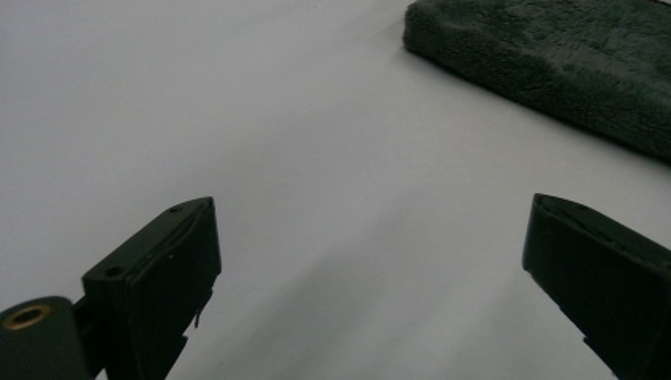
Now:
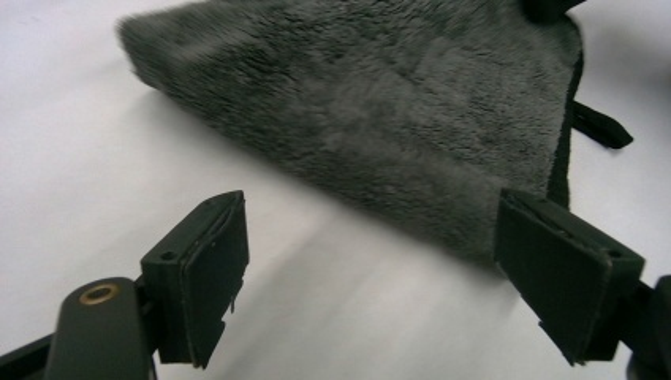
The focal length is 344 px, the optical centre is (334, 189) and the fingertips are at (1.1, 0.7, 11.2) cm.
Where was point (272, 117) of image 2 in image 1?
[511, 63]
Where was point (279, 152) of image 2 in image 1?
[516, 86]
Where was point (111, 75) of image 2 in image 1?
[374, 42]
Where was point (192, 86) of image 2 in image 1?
[456, 44]
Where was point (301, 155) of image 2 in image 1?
[532, 88]
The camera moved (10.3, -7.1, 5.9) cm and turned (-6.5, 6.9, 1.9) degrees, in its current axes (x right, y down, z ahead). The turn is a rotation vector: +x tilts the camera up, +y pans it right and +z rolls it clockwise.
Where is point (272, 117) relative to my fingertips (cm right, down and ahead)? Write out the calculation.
Same point in image 1: (511, 63)
Lens distortion: small
Without the rotation = (511, 63) rotated by (6.5, -6.9, -1.9) degrees = (464, 20)
Disparity in x = 464 - 272 = 192 px
Pixels from centre = 464 - 334 = 130 px
Depth = (focal length * move right - pixels from centre * move ahead) / disparity = (344 * 10.3 - 130 * 5.9) / 192 = (3543.2 - 767) / 192 = 2776.2 / 192 = 14.5 cm
Right of the camera = (x - centre x) * depth / focal length = (272 - 334) * 14.5 / 344 = -2.6 cm
Down from the camera = (y - centre y) * depth / focal length = (117 - 189) * 14.5 / 344 = -3.0 cm
Offset = (right, down, depth) - fingertips = (-2.6, -3.0, 14.5) - (1.1, 0.7, 11.2) = (-3.7, -3.7, 3.3) cm
Would the fingertips close on that exact spot? no
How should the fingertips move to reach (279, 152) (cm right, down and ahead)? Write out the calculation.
Same point in image 1: (516, 86)
Lens distortion: small
Without the rotation = (516, 86) rotated by (6.5, -6.9, -1.9) degrees = (468, 43)
Disparity in x = 468 - 279 = 189 px
Pixels from centre = 468 - 334 = 134 px
Depth = (focal length * move right - pixels from centre * move ahead) / disparity = (344 * 10.3 - 134 * 5.9) / 189 = (3543.2 - 790.6) / 189 = 2752.6 / 189 = 14.6 cm
Right of the camera = (x - centre x) * depth / focal length = (279 - 334) * 14.6 / 344 = -2.3 cm
Down from the camera = (y - centre y) * depth / focal length = (152 - 189) * 14.6 / 344 = -1.6 cm
Offset = (right, down, depth) - fingertips = (-2.3, -1.6, 14.6) - (1.1, 0.7, 11.2) = (-3.4, -2.3, 3.4) cm
Would the fingertips close on that exact spot? no
